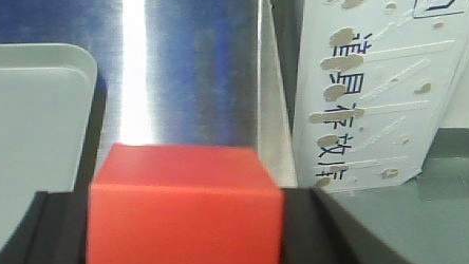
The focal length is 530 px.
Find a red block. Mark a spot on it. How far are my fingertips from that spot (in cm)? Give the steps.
Where the fingertips would meet: pixel (179, 217), depth: about 12.0 cm
Red block: pixel (185, 217), depth: about 8.7 cm
Ahead = object depth - fingertip depth = 8.7 - 12.0 = -3.3 cm
Right of the fingertips: about 0.1 cm
Down from the fingertips: about -0.8 cm
Straight-line distance = sqrt(ahead^2 + right^2 + down^2) = sqrt((-3.3)^2 + 0.1^2 + (-0.8)^2) = 3.4 cm
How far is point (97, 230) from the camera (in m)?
0.087
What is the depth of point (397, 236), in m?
1.117
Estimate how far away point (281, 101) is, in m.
0.351
